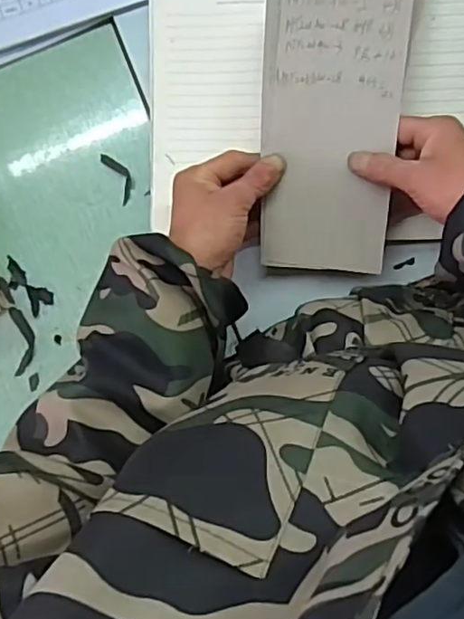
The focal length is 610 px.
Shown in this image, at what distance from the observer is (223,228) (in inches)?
16.84

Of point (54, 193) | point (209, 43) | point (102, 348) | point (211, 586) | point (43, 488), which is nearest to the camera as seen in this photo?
point (211, 586)

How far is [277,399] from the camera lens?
0.888 feet

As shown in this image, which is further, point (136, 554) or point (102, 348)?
point (102, 348)

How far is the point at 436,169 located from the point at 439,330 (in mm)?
109

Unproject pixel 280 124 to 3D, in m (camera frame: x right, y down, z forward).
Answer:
(0.038, -0.142, 0.456)

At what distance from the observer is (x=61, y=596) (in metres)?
0.207

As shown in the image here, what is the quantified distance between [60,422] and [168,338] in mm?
80

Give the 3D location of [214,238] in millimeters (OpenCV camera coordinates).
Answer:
(-11, -50, 424)

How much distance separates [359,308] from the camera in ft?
1.350

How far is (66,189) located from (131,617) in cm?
40.2

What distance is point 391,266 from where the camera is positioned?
507 millimetres

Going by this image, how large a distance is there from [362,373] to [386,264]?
0.802 feet

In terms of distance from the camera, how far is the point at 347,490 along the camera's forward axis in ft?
0.787

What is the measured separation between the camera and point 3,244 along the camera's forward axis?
0.546 metres

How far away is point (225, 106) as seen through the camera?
1.647ft

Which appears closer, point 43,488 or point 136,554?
point 136,554

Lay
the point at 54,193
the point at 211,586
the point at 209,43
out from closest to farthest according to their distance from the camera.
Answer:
the point at 211,586 → the point at 209,43 → the point at 54,193

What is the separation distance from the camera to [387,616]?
0.137 meters

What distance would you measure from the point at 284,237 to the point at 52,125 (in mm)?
228

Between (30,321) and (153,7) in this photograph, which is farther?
(30,321)

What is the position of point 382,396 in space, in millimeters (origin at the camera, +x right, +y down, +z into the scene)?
(68, 38, 272)

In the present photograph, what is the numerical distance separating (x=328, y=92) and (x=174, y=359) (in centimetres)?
22.5
